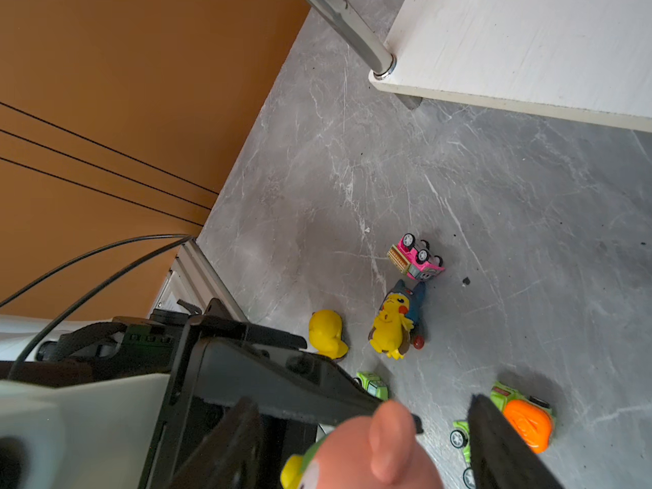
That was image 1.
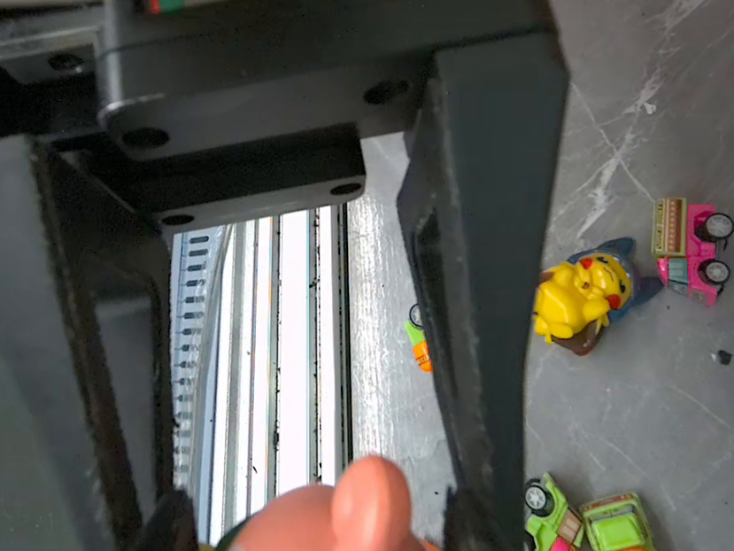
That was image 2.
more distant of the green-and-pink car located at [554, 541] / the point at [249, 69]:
the green-and-pink car located at [554, 541]
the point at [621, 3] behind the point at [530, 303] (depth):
28.4 centimeters
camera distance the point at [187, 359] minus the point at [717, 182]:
8.7 centimeters
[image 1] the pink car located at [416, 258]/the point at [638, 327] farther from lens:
the pink car located at [416, 258]
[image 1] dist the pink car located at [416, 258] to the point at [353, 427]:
24.8 centimeters
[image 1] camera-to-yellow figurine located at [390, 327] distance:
30.6 centimeters
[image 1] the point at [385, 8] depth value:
49.6 centimeters
